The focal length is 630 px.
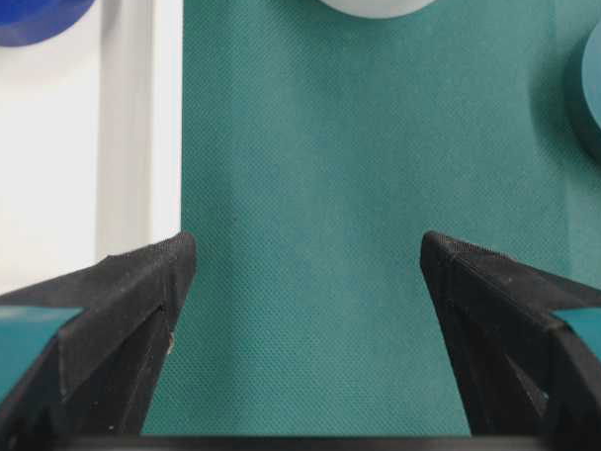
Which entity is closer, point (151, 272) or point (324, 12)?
point (151, 272)

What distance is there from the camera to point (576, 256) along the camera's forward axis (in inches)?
9.36

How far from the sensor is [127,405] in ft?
0.412

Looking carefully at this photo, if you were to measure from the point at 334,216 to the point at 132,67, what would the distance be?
9.9 cm

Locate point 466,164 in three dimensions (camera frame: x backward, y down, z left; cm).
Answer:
(-24.3, -2.3, -6.4)

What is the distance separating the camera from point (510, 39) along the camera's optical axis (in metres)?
0.250

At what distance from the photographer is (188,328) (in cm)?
23.4

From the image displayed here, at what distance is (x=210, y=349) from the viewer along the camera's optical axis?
0.232 m

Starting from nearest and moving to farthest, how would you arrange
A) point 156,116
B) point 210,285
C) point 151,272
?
point 151,272, point 156,116, point 210,285

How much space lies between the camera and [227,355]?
0.232 meters

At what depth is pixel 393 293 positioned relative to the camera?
23.6 centimetres

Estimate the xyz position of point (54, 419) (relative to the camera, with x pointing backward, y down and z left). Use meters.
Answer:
(-0.090, 0.028, 0.035)

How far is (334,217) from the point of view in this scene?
0.240 metres

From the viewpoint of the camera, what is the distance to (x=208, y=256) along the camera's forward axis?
237 millimetres

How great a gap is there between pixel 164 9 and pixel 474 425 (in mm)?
157

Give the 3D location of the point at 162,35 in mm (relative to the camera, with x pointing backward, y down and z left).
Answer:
(-204, -62, 45)

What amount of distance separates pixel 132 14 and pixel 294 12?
2.54 inches

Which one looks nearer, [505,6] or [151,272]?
[151,272]

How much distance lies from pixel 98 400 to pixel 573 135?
0.658ft

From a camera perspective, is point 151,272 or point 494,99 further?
point 494,99

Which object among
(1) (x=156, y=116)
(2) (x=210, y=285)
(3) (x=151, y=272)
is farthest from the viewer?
(2) (x=210, y=285)

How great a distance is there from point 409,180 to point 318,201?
0.117 ft

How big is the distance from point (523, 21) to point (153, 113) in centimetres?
15.2
